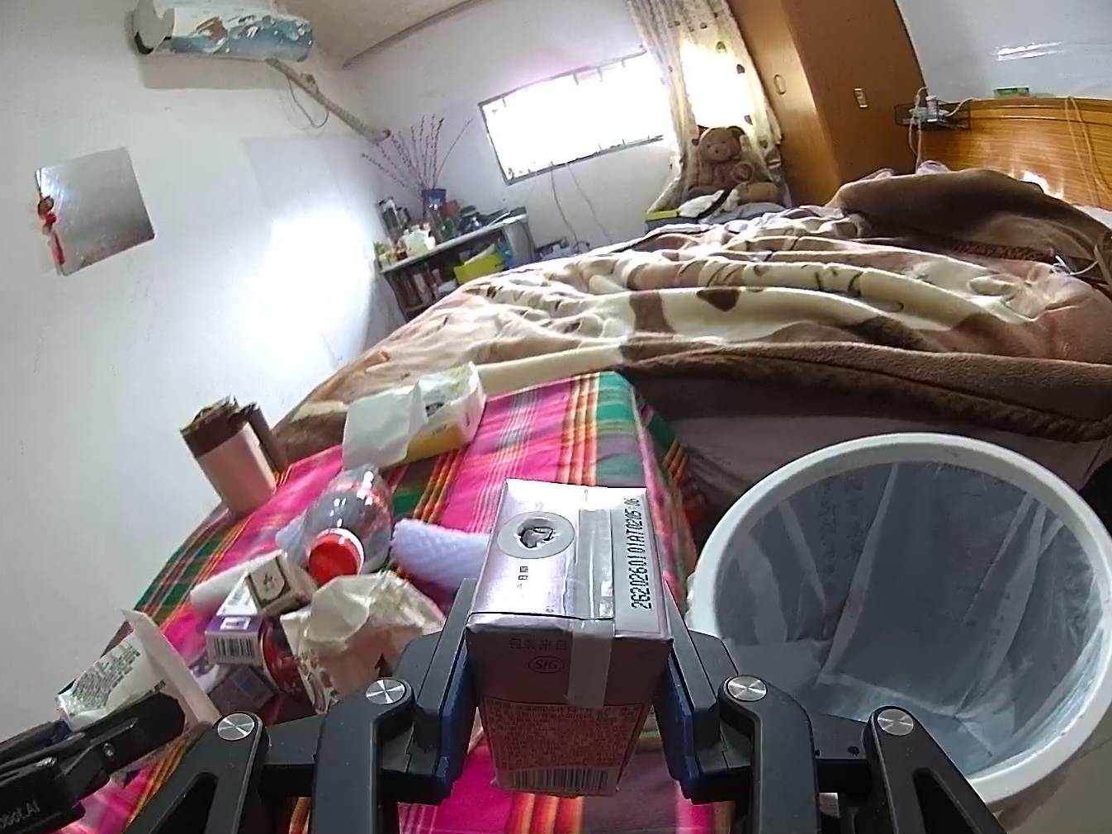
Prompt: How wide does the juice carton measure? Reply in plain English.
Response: The real-world width of the juice carton is close to 1.4 inches.

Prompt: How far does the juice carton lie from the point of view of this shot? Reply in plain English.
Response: The juice carton appears at a camera distance of 3.3 inches.

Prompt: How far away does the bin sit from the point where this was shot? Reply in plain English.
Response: From the viewpoint of this photo, the bin is 11.5 inches away.

